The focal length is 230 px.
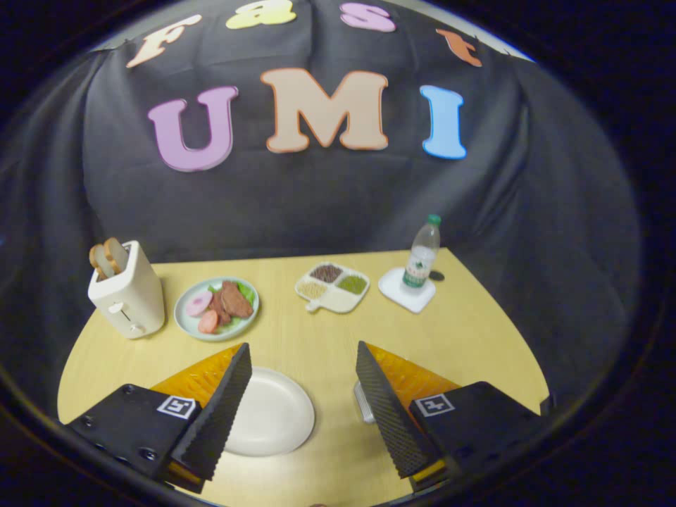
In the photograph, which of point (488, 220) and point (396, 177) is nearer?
point (396, 177)

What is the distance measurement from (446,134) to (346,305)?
705mm

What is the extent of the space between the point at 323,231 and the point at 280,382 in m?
0.557

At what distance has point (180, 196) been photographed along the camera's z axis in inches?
22.97

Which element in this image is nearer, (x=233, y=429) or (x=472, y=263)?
(x=233, y=429)

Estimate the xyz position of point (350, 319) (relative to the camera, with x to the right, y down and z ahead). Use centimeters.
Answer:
(2.9, 16.3, 48.2)

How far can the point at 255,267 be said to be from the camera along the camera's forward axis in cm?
63.7

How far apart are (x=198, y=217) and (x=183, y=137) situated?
1.005 feet

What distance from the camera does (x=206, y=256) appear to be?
2.385 ft

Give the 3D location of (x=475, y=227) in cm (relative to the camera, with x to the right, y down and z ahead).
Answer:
(60.2, -13.2, 87.3)

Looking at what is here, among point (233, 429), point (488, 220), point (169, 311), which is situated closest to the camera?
point (233, 429)

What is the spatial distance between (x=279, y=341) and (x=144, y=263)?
15.60 inches

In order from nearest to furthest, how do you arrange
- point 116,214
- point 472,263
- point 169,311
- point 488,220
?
point 169,311 < point 116,214 < point 488,220 < point 472,263

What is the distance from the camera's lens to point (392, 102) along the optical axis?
544mm

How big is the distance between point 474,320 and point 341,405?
38.3 centimetres

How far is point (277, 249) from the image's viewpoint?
76.8cm

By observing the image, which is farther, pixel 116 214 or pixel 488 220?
pixel 488 220

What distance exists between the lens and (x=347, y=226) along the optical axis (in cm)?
76.7

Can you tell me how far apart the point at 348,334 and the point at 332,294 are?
12.9cm

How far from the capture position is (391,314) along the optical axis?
50.2 cm

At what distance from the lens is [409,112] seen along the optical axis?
568 millimetres

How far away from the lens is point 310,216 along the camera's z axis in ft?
2.374

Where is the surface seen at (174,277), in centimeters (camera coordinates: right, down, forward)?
(-47.9, 7.6, 55.3)
